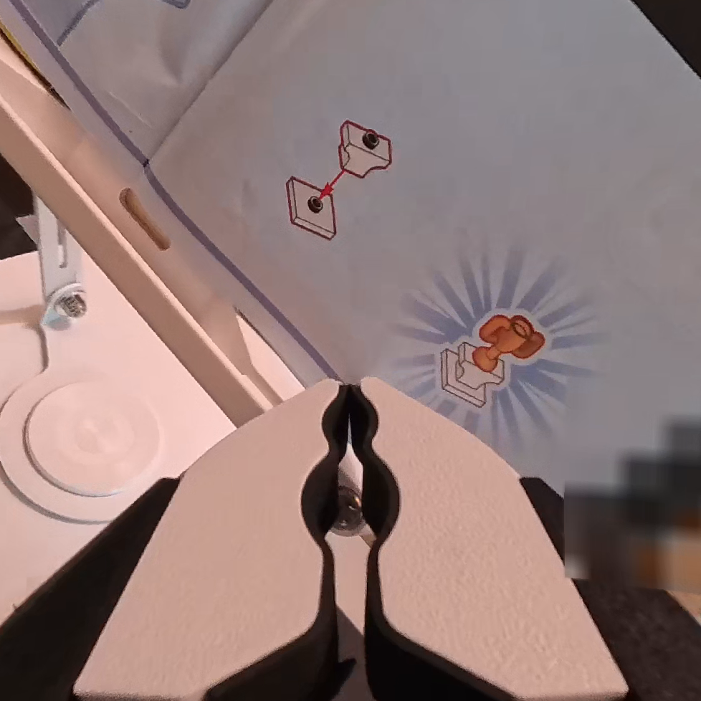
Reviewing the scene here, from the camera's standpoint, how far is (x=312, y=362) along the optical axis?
5.45 inches

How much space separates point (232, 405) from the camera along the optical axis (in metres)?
0.141

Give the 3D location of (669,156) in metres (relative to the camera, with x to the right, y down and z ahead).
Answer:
(0.060, -0.035, 0.114)

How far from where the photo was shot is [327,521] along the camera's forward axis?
0.339ft

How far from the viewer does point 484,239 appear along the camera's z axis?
0.124 metres

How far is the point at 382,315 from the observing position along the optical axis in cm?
13.2

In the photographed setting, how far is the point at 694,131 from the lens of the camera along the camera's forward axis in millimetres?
112

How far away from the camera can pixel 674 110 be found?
11.3cm

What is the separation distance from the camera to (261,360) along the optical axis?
141mm

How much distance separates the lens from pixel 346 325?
13.5 centimetres
